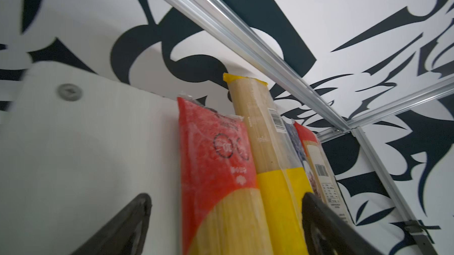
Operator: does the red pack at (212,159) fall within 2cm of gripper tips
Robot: no
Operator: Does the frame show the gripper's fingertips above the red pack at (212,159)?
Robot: no
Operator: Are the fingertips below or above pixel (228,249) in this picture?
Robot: above
